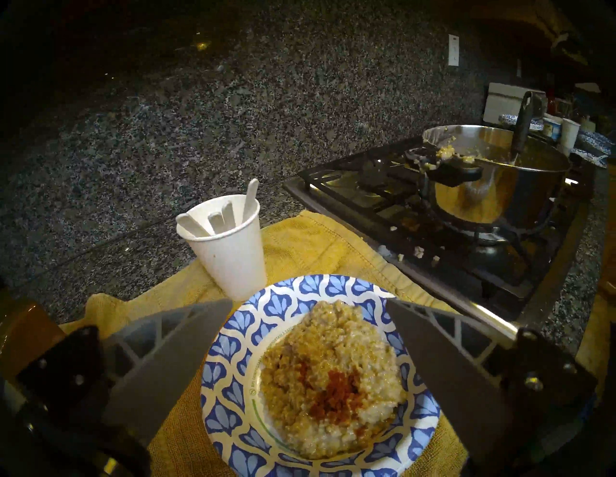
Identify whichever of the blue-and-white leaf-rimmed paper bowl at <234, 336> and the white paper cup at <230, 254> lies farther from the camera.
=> The white paper cup
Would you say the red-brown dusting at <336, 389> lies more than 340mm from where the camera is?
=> No
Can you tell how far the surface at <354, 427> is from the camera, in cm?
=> About 14.7cm
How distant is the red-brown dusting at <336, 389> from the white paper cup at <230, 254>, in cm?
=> About 15.2cm
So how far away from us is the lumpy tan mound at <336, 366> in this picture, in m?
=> About 0.180m
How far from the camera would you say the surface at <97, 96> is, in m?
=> About 0.320m
